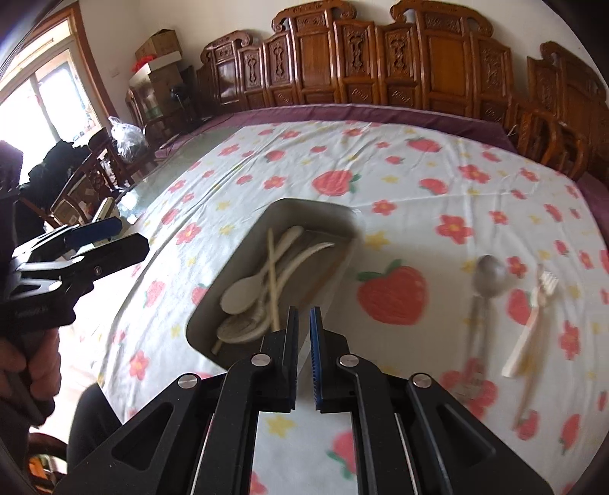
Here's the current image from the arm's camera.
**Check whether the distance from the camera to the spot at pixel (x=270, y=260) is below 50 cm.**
Yes.

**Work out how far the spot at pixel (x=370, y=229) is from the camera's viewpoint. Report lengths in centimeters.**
About 30.4 cm.

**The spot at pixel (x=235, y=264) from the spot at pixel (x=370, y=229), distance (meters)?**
About 0.179 m.

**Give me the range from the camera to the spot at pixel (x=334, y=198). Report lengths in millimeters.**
About 360 mm.

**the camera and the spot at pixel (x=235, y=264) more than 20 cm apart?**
Yes.

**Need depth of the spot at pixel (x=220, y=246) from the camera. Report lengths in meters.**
About 0.343 m.

